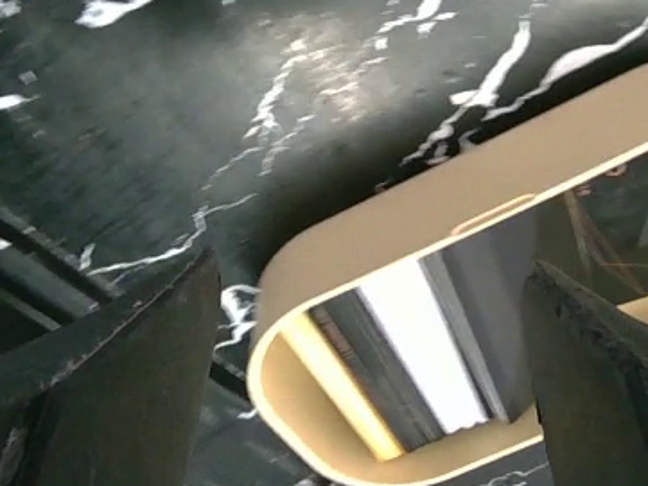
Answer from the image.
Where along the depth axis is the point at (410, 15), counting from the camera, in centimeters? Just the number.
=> 20
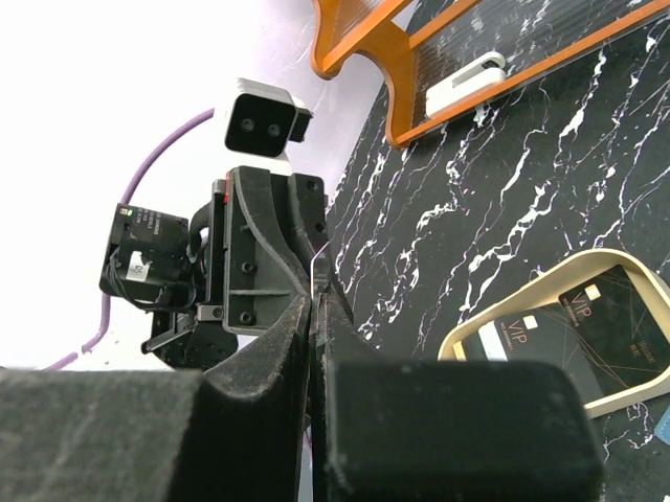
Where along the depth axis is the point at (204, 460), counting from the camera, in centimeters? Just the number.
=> 4
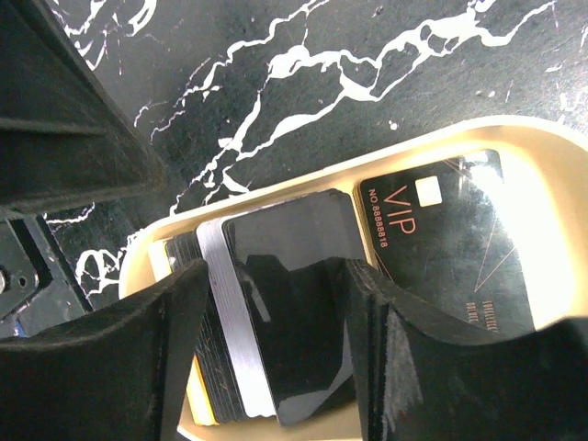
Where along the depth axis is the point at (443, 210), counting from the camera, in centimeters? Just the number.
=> 15
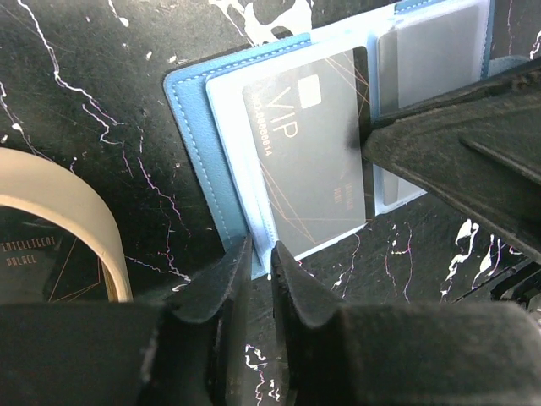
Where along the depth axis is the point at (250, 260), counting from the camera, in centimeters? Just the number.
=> 15
